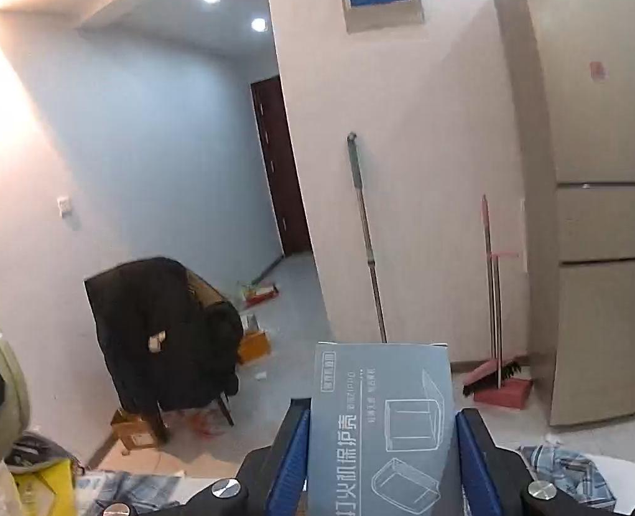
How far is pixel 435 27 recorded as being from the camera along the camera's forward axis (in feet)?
4.316

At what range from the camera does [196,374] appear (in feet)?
4.744

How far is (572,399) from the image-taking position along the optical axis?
1112 millimetres

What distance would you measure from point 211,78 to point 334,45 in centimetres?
241.8

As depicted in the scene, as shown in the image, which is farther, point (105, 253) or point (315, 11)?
point (105, 253)

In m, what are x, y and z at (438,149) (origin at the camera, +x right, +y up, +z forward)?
(0.473, 0.451, 1.457)

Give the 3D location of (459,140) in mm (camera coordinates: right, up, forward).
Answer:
(552, 489, 1421)

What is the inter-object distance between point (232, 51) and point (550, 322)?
3.868m

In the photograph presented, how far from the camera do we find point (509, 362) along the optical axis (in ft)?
4.904

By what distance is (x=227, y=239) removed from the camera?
3.469 meters

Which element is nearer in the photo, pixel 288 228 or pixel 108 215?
pixel 108 215

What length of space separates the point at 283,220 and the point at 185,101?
1.983m

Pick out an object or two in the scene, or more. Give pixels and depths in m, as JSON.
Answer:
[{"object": "flat grey-blue packet", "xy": [384, 437], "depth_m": 0.103}, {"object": "black coat", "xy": [162, 338], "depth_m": 1.418}, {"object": "fridge", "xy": [609, 169], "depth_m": 0.871}]

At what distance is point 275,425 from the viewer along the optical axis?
167.1 cm

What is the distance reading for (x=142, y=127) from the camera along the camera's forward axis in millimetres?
2423

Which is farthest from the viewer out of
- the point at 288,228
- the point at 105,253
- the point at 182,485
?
the point at 288,228

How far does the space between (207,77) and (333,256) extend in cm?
266.6

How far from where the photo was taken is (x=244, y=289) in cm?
341.1
